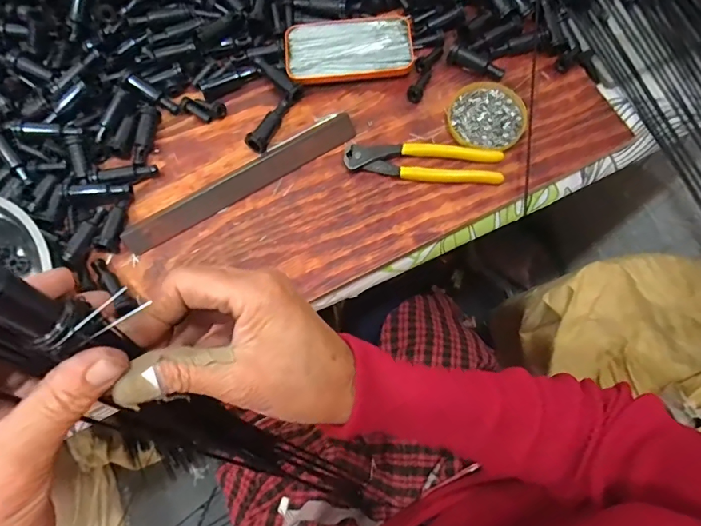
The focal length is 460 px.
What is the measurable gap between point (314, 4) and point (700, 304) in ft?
2.084

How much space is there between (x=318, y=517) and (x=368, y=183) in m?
0.371

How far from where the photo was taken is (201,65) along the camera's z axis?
0.546 m

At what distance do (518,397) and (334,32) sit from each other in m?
0.454

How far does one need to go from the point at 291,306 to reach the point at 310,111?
13.59 inches

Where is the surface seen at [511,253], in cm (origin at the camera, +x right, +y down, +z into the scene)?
(41.1, -2.3, 116.5)

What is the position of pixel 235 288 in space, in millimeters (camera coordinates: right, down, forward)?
(-59, 13, 239)

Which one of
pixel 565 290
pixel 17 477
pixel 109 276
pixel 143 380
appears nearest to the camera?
pixel 17 477

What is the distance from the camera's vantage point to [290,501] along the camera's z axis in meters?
0.539

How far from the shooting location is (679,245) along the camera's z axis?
823 millimetres

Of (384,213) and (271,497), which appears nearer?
(384,213)

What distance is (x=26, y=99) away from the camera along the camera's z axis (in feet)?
1.733

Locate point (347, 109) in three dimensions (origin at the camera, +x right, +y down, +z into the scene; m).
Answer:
(-0.003, -0.176, 0.529)

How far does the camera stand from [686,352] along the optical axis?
64.7cm

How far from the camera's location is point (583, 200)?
0.964 metres

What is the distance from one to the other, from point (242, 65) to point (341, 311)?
0.496 m

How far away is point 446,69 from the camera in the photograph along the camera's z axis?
539mm

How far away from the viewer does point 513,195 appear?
0.480m

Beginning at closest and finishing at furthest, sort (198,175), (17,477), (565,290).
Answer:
(17,477)
(198,175)
(565,290)

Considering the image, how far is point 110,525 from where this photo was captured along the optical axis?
105.8 centimetres

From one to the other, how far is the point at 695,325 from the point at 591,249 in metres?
0.456

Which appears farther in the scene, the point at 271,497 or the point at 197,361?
the point at 271,497

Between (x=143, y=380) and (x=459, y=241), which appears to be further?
(x=459, y=241)
